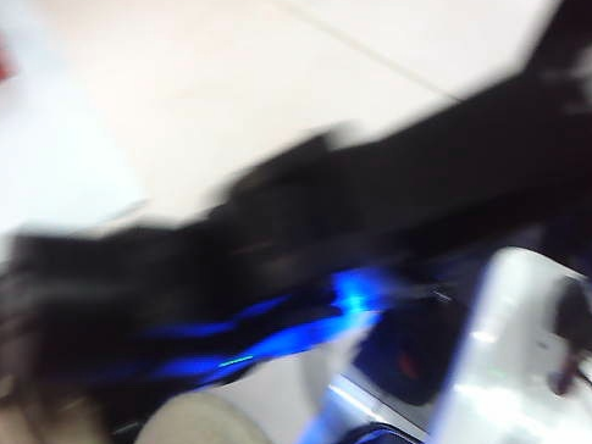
> Give the 3D distance separating the surface at (140, 45) and the surface at (140, 367). Give it in meters.
0.445 metres
> Give the 3D distance separating the surface at (591, 159) and the surface at (180, 344). Give it in meters.
0.150 metres
> Give the 3D distance separating the surface at (303, 126) and the surface at (127, 112). Give it in meters.
0.171 metres
> What's the camera depth reading for the surface at (252, 182) in meters?
0.196 metres
> Depth-wise, how much farther is the surface at (140, 45) than the surface at (180, 344) in meters?
0.364 metres
